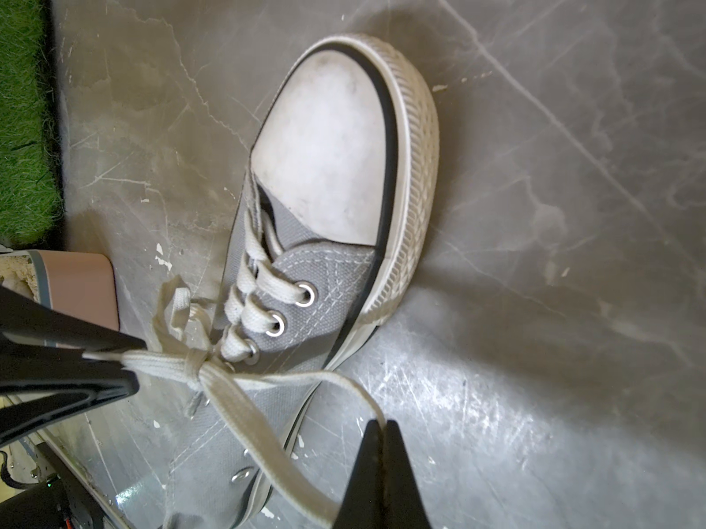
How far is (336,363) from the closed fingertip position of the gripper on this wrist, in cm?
3.6

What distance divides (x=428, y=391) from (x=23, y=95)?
1.470 feet

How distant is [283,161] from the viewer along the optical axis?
10.6cm

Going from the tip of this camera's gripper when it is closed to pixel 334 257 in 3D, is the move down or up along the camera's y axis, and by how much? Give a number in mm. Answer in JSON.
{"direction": "up", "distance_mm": 53}

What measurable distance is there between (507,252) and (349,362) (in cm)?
9.1

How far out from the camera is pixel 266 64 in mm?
168

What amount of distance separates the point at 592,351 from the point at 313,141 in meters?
0.117

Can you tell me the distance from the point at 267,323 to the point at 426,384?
0.074 metres

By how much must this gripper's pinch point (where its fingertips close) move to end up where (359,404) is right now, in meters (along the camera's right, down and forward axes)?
(-0.004, 0.017, 0.059)

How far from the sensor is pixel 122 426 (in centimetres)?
32.1

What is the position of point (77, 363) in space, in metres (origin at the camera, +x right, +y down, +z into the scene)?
(-0.109, 0.037, 0.128)

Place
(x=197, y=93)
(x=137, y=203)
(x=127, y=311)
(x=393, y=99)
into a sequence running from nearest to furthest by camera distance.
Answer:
(x=393, y=99) → (x=197, y=93) → (x=137, y=203) → (x=127, y=311)

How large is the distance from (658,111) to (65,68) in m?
0.450

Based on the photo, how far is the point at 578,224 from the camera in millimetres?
96

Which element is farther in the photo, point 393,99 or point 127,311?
point 127,311

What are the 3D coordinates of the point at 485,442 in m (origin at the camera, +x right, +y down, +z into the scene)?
(0.056, 0.070, 0.120)

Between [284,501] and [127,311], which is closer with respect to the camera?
[284,501]

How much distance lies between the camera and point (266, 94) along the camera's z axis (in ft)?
0.556

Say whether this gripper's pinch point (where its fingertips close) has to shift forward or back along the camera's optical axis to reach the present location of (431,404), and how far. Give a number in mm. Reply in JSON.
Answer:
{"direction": "forward", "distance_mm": 38}

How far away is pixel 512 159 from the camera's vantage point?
106 millimetres

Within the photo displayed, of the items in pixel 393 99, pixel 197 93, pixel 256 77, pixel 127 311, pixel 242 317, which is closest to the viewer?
pixel 393 99

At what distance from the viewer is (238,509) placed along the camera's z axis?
0.146 metres

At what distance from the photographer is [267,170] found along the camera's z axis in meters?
0.111

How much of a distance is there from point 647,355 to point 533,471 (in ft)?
0.193

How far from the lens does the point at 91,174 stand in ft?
0.991

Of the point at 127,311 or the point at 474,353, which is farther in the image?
the point at 127,311

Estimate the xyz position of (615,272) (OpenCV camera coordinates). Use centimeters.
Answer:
(8.7, 0.3, 9.2)
